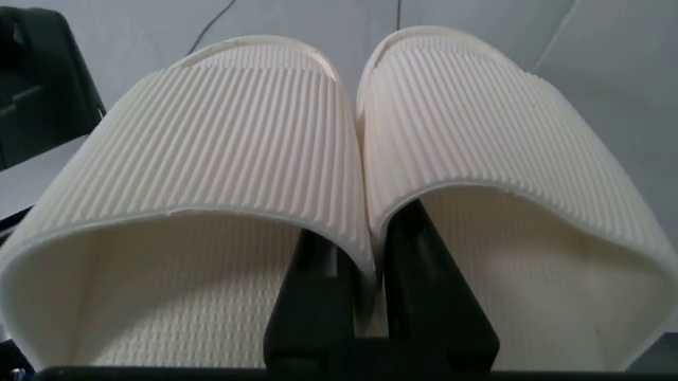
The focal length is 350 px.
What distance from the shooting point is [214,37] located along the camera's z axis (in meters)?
0.972

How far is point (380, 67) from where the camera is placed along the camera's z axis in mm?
151

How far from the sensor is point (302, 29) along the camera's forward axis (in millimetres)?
914

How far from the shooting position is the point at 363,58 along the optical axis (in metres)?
0.863

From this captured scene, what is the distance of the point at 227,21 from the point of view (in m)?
0.979

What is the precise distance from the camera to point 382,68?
14.7 centimetres

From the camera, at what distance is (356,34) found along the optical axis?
2.863 feet

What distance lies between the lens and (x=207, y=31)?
3.220 ft
